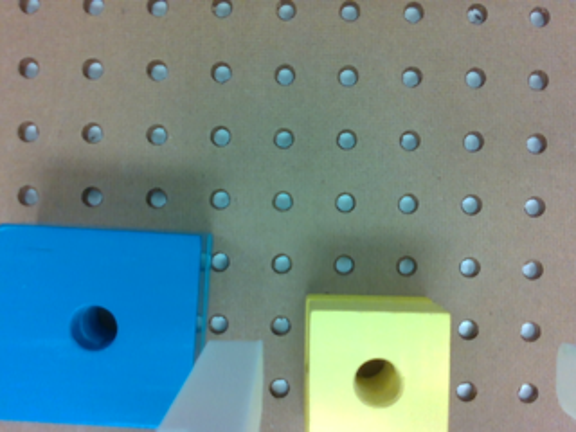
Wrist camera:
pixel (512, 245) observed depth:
22 cm
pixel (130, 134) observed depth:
22 cm
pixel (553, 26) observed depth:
22 cm
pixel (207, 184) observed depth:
22 cm
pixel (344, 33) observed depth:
22 cm
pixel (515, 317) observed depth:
22 cm
